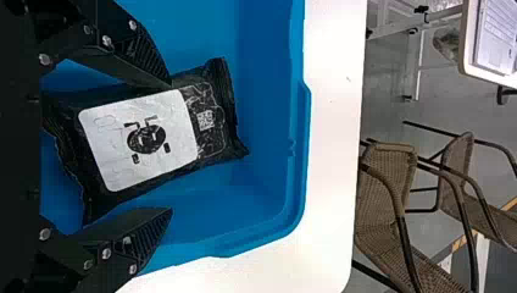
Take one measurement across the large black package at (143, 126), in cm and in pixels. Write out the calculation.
Physical size ≈ 12.7 cm
Endpoints: (61, 160), (232, 91)
Size in pixels = √((232 − 61)² + (160 − 91)²) = 184 px
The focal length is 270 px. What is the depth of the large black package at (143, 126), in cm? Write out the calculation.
Depth = focal length × physical size / size in pixels = 270 × 12.7 / 184 = 18.6 cm
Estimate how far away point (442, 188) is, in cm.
144.7
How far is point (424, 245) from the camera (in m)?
2.519
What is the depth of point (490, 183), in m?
3.821
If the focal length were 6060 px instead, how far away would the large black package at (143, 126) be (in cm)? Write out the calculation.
Depth = focal length × physical size / size in pixels = 6060 × 12.7 / 184 = 418.3 cm
